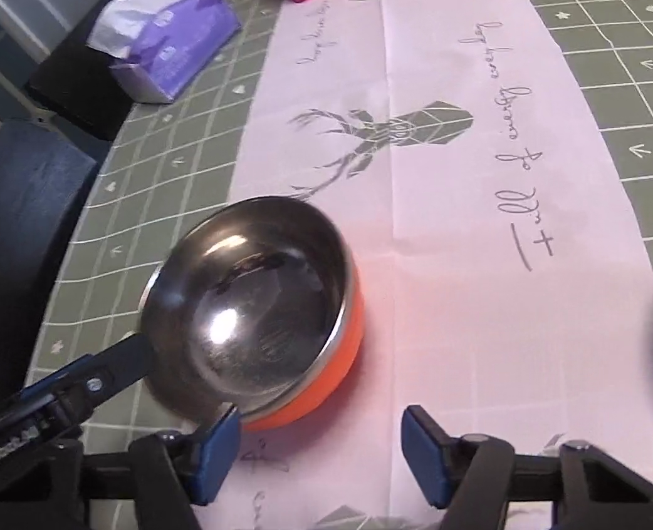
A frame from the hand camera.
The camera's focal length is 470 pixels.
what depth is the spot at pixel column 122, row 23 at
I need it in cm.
The depth is 48.7 cm.
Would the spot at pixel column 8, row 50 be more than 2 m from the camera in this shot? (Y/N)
N
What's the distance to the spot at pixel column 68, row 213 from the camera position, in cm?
50.2 cm from the camera.
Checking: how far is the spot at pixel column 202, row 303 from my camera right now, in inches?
The depth is 10.4 in.
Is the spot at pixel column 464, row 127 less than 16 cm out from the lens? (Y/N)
N
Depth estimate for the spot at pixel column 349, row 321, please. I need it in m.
Around 0.208 m.
